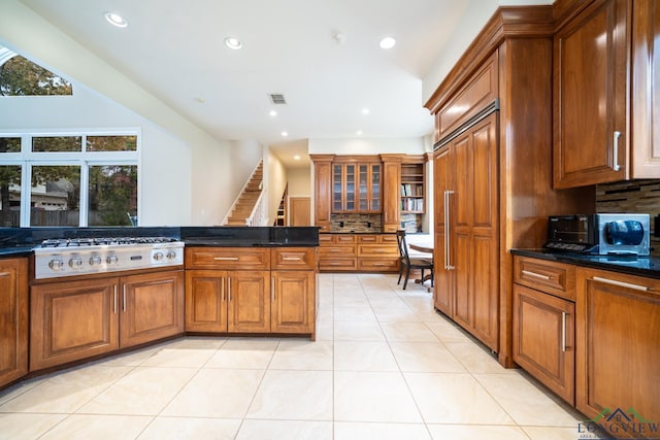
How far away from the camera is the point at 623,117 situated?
137cm

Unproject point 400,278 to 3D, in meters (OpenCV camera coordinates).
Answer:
(1.28, 1.07, 4.53)

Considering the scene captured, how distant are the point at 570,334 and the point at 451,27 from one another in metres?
2.72

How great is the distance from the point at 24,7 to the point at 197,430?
3646 mm

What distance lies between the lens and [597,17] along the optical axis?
1.50 meters

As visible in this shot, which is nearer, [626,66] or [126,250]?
[626,66]

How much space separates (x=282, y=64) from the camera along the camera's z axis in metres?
3.02

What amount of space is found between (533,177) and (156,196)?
20.3 ft

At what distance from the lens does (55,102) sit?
16.8ft

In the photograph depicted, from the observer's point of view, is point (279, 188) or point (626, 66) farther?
point (279, 188)

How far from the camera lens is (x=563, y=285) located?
1.47 metres

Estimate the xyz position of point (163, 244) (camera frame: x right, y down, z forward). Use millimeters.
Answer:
(-1495, 222, 2244)

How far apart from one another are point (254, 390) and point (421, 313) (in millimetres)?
2142

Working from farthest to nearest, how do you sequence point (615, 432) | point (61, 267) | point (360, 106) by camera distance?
1. point (360, 106)
2. point (61, 267)
3. point (615, 432)

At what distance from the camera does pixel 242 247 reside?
235 centimetres

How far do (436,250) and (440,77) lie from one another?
199cm

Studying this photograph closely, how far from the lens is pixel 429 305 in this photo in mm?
3361

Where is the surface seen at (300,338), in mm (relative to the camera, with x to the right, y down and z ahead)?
(-282, 1137, 2396)

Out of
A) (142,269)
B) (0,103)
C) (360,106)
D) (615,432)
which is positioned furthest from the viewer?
(0,103)

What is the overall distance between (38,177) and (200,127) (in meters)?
3.35

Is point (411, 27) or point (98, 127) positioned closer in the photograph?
point (411, 27)

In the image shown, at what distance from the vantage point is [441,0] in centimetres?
212

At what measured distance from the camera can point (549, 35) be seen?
182 centimetres
